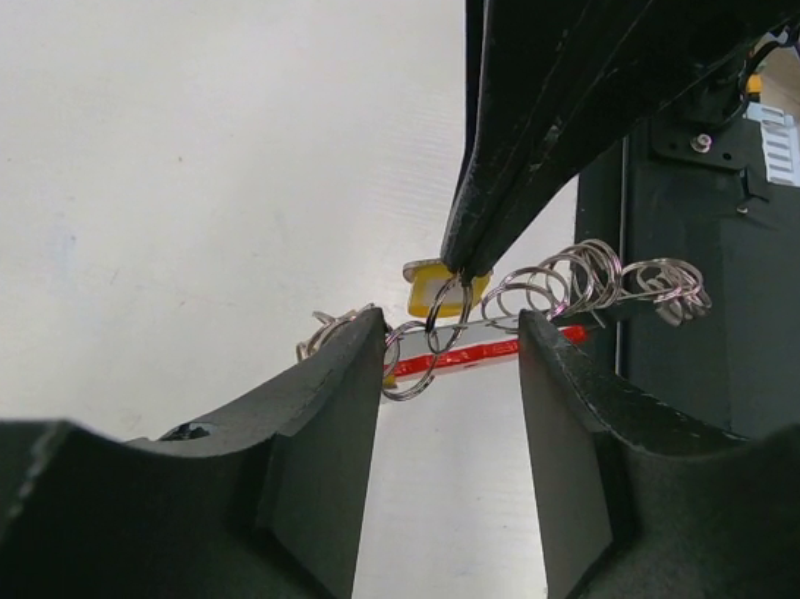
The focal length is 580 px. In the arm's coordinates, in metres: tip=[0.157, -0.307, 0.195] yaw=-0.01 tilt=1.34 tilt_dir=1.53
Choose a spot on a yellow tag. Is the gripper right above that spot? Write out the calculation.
Yellow tag: pixel (425, 273)
Going straight down, the gripper lands at: (414, 434)
Offset right in the image ≈ -0.006 m
Offset up in the image ≈ 0.015 m
Image right, in the arm's axes = (cos(yaw), sin(yaw)) = (cos(-0.01), sin(-0.01)) = (1.000, -0.010)
Image up, in the arm's axes = (-sin(yaw), cos(yaw)) = (0.010, 1.000)
Move = offset right · image right + offset up · image up = -0.006 · (1.000, -0.010) + 0.015 · (0.010, 1.000) = (-0.006, 0.015) m
Goal = tip + move = (0.157, -0.307) + (-0.006, 0.015) = (0.151, -0.292) m
Distance to move = √((-0.006)² + 0.015²) = 0.016 m
Lined up (within 0.02 m)? 0.016 < 0.02, so yes
